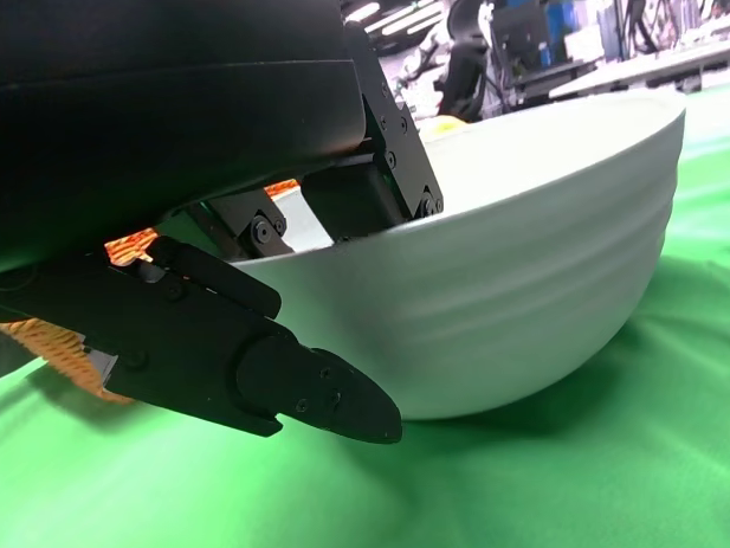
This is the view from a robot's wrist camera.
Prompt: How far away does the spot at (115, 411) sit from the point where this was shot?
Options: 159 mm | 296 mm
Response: 296 mm

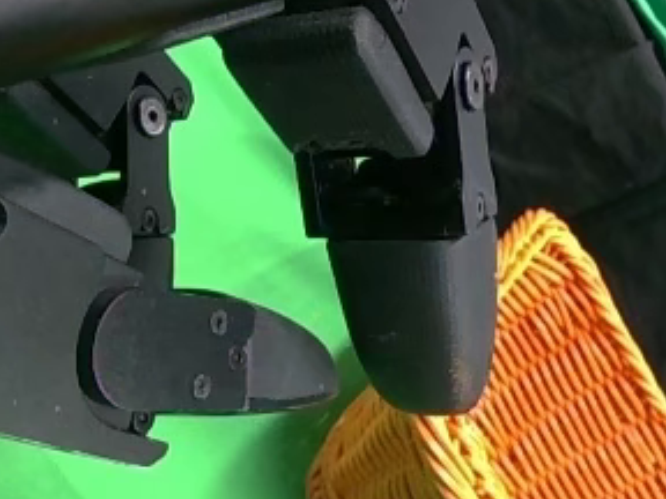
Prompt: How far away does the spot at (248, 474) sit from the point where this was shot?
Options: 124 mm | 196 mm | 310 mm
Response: 310 mm

